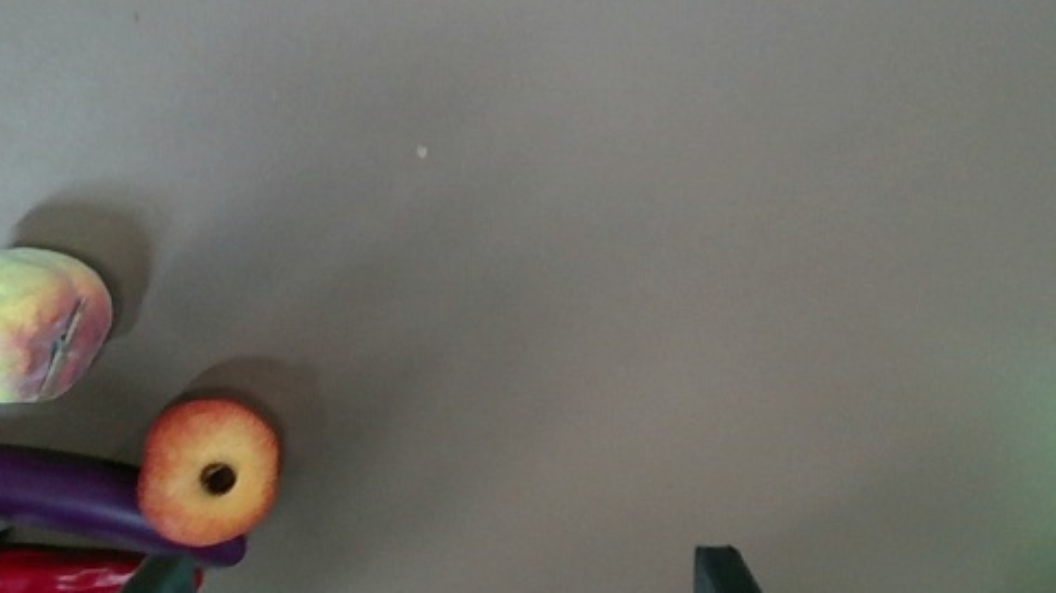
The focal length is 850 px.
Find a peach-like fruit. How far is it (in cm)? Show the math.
Location: (16, 324)
Endpoints: (17, 248), (17, 403)
Span in the image = 403 - 248 = 155 px
Actual span ≈ 7.3 cm
Depth = focal length · actual span / span in the image = 850 · 7.3 / 155 = 40.0 cm
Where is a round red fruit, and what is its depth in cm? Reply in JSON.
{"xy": [206, 471], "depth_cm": 42.2}
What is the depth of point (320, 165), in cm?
43.1
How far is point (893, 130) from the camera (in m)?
0.450
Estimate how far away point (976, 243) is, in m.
0.483
